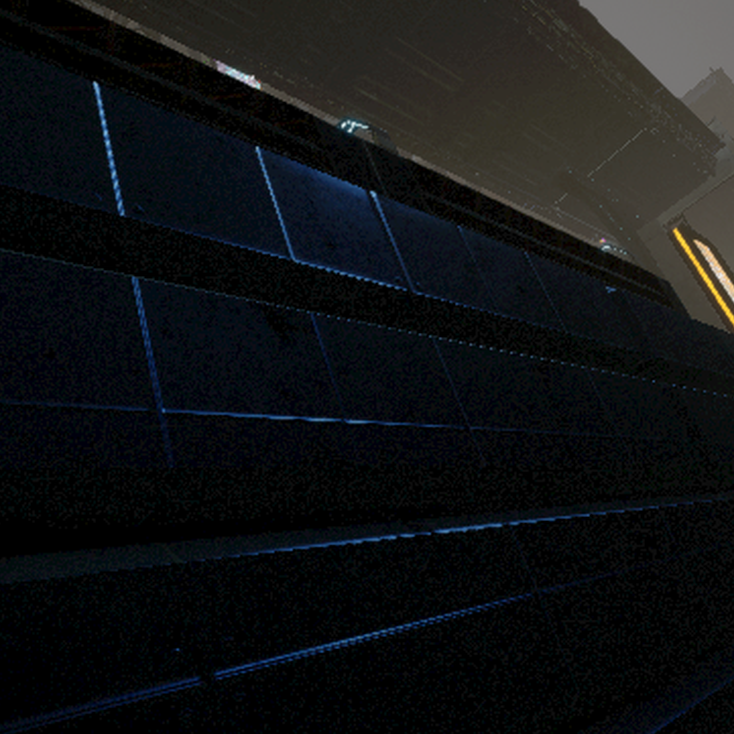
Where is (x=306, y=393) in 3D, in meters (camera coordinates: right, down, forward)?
(-0.22, 0.10, 2.35)

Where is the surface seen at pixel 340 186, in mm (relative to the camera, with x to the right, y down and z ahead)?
(-140, -922, 3361)

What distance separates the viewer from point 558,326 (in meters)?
4.27

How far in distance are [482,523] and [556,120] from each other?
809 inches

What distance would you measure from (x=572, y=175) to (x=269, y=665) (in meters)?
23.0

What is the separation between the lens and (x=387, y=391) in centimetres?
268

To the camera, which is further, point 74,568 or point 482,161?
point 482,161

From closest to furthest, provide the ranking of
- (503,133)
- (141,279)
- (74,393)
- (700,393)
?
(74,393)
(141,279)
(700,393)
(503,133)

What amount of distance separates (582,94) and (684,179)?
27.4 feet

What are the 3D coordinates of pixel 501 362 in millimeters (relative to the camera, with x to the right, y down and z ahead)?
(707, -19, 3478)

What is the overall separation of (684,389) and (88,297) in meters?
4.79

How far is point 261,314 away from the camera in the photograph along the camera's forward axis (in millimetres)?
2425

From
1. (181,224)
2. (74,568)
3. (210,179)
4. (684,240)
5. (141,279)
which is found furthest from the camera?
(684,240)

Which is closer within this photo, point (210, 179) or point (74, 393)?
point (74, 393)

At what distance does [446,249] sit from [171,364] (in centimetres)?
217

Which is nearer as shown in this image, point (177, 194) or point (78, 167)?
point (78, 167)

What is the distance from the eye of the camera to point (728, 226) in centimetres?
3732

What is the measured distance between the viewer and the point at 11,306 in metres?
1.76

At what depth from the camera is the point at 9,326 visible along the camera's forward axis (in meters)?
1.73

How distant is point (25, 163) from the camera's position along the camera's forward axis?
6.79ft

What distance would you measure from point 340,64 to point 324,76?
495 mm

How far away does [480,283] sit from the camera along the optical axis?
384 cm

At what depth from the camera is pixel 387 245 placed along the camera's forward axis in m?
3.35
